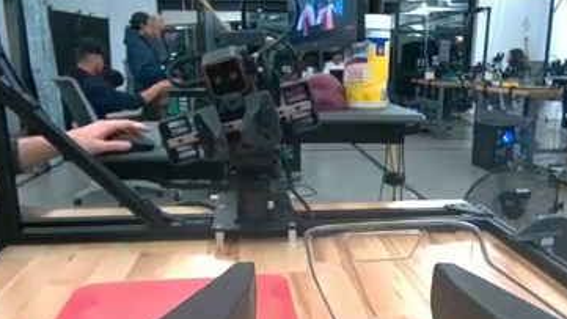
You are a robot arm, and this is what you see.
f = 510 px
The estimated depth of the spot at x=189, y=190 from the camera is 1.112 m.
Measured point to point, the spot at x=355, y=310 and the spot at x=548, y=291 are 0.235 m apart.
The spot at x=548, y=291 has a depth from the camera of 0.569 m.
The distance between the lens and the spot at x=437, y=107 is 5.424 m.
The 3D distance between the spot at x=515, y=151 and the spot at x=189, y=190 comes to 4.103 m.
